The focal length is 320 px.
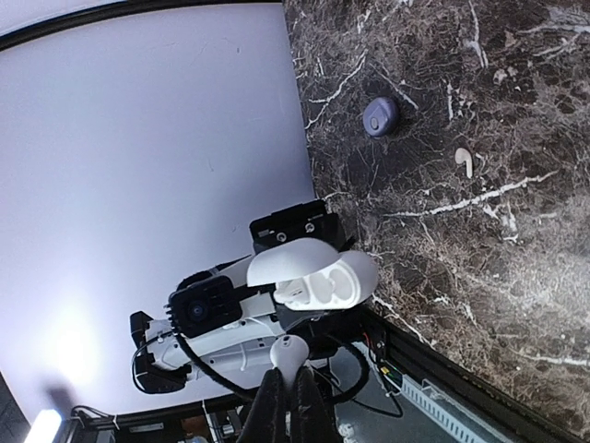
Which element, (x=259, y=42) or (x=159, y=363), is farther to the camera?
(x=259, y=42)

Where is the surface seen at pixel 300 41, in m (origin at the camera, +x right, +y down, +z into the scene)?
(0.031, -0.380, 0.589)

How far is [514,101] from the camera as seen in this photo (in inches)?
8.32

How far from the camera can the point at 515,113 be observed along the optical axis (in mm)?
214

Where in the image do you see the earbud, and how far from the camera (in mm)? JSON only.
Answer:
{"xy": [292, 351], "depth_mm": 93}

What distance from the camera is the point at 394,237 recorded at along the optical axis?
0.441 m

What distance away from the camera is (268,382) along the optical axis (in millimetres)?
82

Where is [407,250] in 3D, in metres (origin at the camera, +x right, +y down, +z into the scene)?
(0.168, 0.039, 0.414)

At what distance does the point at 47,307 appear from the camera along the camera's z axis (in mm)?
588

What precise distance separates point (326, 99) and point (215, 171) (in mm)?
291

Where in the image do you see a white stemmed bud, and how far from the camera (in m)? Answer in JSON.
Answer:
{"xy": [465, 161], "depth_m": 0.285}

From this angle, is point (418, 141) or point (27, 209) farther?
point (27, 209)

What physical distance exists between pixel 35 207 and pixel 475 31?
83.8 centimetres

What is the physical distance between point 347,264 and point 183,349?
0.499 feet

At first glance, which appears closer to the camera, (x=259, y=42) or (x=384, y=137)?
(x=384, y=137)

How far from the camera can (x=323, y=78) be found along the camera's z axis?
1.783 ft

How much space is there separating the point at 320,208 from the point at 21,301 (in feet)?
2.517

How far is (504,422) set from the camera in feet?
0.844

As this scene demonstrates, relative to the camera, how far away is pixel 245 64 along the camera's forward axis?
2.230 ft
